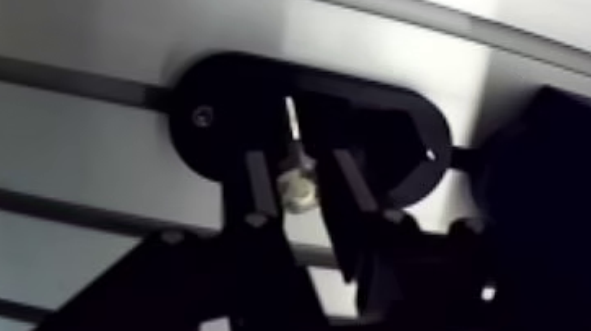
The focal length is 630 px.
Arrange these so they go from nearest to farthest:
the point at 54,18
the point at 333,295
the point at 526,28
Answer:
the point at 54,18
the point at 526,28
the point at 333,295

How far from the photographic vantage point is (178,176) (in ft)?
0.733

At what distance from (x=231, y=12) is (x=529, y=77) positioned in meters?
0.121

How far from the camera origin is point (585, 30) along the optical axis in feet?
0.764

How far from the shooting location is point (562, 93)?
0.744 feet

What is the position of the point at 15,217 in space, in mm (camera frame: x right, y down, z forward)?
(-104, 21, 218)

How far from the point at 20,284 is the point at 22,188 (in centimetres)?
4.3

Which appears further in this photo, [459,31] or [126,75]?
[459,31]

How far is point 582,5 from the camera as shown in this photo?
22.9 centimetres

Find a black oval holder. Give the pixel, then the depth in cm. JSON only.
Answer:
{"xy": [217, 106], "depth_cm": 20.5}

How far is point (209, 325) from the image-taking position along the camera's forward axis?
0.248 meters

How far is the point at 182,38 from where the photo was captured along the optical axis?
20.6cm

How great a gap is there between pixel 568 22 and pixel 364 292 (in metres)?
0.151

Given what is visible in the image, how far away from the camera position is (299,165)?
17.9 cm

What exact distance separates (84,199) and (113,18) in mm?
68

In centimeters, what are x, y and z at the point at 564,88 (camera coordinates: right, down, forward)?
(11.2, -2.9, 24.1)

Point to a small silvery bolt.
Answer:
(296, 188)

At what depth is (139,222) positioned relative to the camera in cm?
23.1

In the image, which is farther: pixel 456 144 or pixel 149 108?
pixel 456 144
